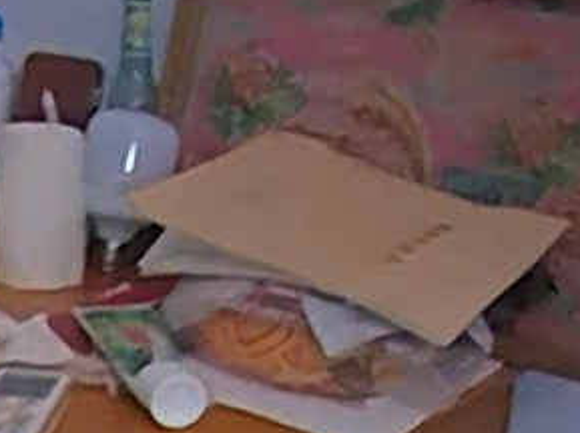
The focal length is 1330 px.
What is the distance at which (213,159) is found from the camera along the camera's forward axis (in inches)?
40.96

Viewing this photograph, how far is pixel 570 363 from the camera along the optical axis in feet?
3.03

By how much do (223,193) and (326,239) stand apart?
0.10m

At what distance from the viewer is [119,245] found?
1067mm

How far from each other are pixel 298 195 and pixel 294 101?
107 mm

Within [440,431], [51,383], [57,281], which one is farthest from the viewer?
[57,281]

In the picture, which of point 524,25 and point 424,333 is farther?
point 524,25

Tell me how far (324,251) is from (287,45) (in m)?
0.22

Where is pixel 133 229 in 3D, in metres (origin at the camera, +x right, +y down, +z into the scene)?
(-0.122, 0.010, 1.045)

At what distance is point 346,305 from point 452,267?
9.5cm

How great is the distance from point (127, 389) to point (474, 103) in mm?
346

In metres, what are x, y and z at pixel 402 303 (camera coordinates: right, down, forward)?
(0.073, 0.057, 0.860)

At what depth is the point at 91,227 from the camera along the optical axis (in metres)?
1.04

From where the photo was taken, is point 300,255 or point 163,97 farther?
point 163,97

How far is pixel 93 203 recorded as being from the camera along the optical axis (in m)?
1.03

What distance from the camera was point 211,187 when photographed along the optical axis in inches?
39.71

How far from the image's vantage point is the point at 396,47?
102.6 cm

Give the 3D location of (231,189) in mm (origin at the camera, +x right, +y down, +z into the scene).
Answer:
(-44, -20, 1003)

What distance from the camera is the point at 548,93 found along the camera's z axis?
94.6 cm

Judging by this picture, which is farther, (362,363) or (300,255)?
(300,255)

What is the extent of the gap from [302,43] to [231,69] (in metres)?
0.06

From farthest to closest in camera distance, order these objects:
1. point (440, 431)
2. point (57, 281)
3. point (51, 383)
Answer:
point (57, 281) → point (440, 431) → point (51, 383)

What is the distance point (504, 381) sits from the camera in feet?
3.15
